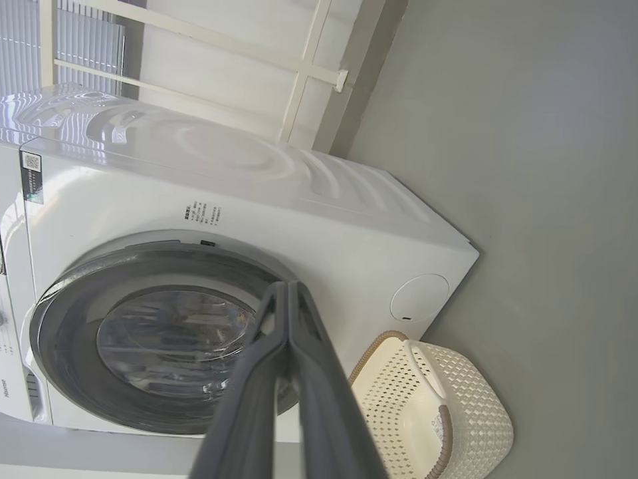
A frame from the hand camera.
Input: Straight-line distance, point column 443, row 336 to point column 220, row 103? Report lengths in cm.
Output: 80.9cm
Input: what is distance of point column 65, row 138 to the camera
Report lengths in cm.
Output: 37.2cm
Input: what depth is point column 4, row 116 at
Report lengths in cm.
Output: 36.9cm
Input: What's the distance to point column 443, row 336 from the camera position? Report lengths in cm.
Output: 59.6cm
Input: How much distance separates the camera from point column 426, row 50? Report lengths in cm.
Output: 82.0cm
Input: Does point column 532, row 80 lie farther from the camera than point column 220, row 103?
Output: No
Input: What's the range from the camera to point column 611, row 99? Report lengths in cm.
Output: 41.3cm
